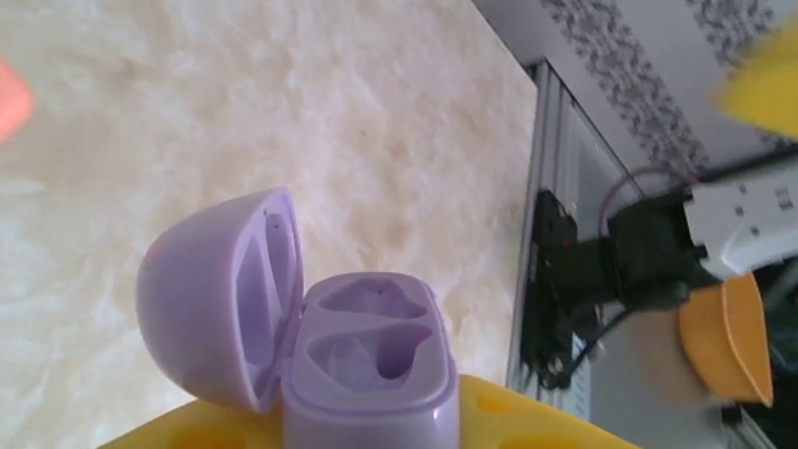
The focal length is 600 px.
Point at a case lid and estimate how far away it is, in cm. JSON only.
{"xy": [219, 278], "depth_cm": 6.4}
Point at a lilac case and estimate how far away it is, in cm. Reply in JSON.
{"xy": [354, 354], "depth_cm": 7.4}
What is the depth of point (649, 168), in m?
0.843
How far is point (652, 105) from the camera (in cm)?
76.8
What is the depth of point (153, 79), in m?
0.319
